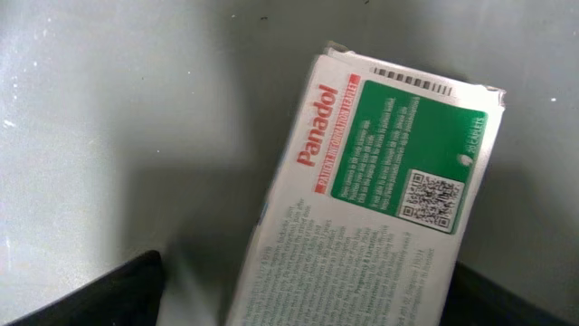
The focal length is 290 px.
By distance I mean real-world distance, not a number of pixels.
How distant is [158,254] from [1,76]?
3.35 inches

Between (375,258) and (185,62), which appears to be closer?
(375,258)

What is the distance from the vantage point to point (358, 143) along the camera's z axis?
0.250 ft

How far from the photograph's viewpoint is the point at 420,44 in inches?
3.87

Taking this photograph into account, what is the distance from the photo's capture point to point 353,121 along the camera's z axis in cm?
7.7

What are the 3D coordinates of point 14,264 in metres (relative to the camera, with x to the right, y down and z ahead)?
(-0.095, 0.034, 0.099)

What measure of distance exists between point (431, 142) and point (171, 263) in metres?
0.088

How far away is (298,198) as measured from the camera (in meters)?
0.076

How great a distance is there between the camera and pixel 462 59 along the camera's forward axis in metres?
0.097

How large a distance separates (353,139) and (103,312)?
2.85 inches

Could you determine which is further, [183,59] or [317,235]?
[183,59]

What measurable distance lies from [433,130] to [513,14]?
2.30 inches

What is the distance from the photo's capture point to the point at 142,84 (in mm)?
102

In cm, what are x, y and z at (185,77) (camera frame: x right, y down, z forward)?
(-3.7, -3.0, 10.2)

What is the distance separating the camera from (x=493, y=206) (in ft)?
0.302

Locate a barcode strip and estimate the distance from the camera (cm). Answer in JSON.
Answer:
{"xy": [412, 82], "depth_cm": 7.7}

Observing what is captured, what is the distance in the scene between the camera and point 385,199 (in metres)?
0.075

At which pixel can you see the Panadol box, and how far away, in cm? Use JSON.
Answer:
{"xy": [362, 208], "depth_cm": 7.5}
